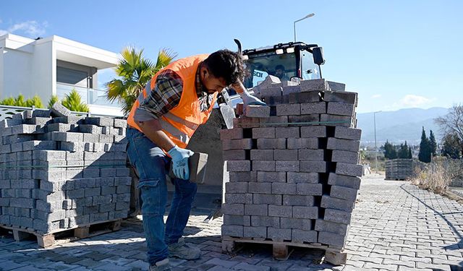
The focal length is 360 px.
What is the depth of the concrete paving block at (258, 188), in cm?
406.6
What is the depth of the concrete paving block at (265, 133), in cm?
412.1
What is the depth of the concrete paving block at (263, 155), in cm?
410.2
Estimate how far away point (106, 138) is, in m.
5.412
